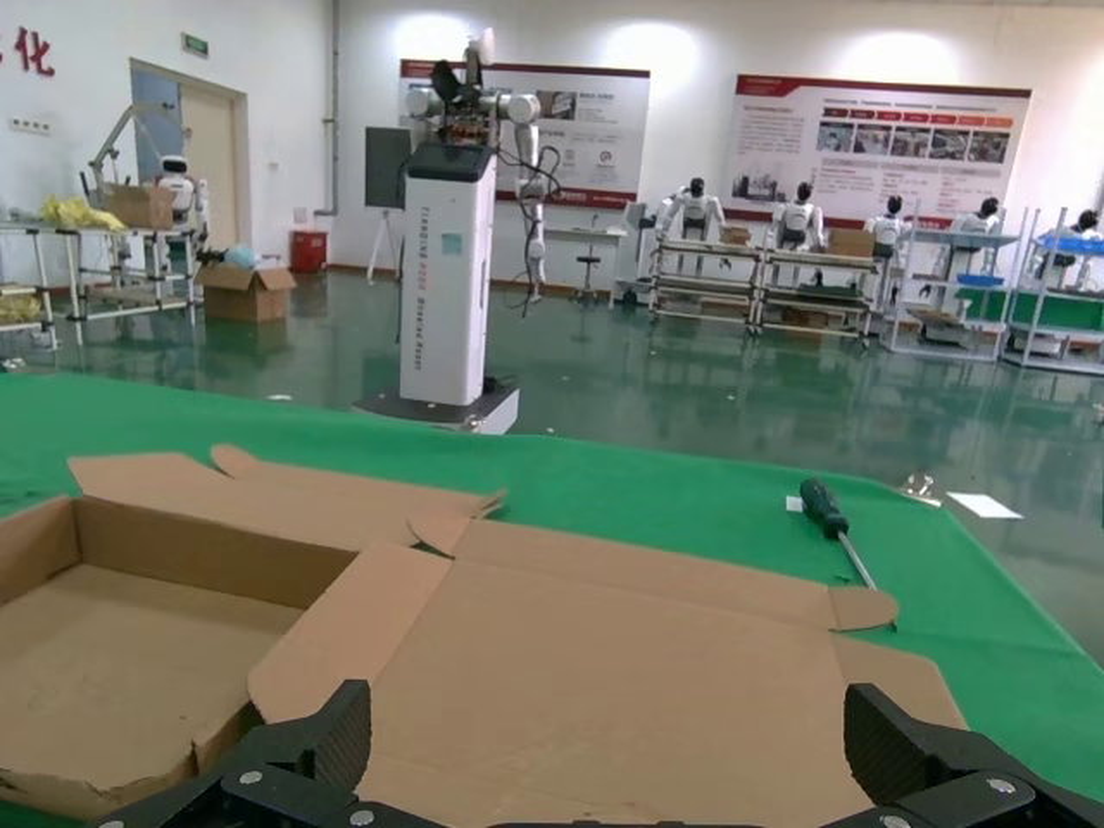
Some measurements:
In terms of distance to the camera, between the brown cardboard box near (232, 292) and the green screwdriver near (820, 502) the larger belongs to the brown cardboard box.
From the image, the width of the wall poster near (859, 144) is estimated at 1.139 m.
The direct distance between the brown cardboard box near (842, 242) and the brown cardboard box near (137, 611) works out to 6.470 m.
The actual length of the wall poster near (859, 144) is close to 2.458 m.
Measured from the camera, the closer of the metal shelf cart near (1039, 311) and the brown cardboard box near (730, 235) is the metal shelf cart.
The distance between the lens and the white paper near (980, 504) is 2.866 m.
